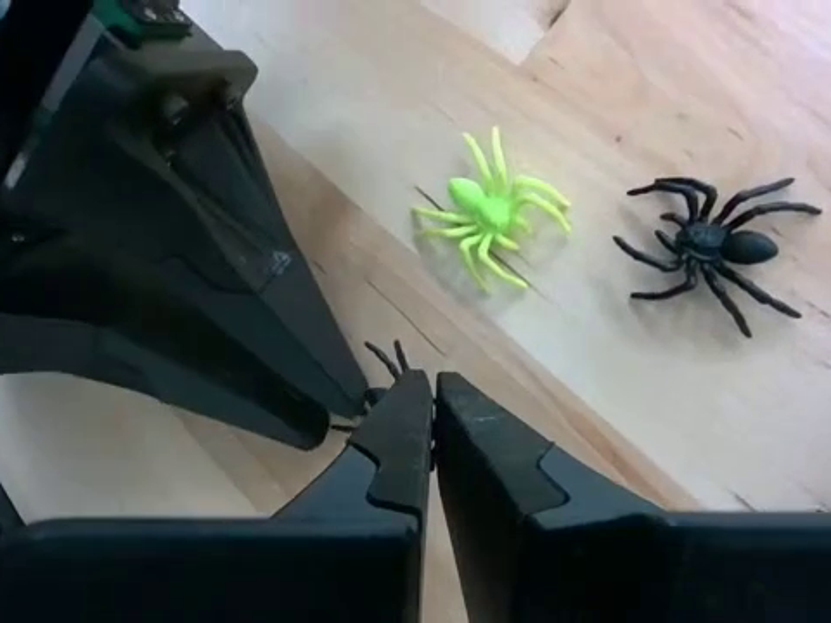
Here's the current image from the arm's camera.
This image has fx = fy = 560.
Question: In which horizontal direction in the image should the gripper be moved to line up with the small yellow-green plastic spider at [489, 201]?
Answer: Right.

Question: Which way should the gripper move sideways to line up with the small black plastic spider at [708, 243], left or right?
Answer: Right.

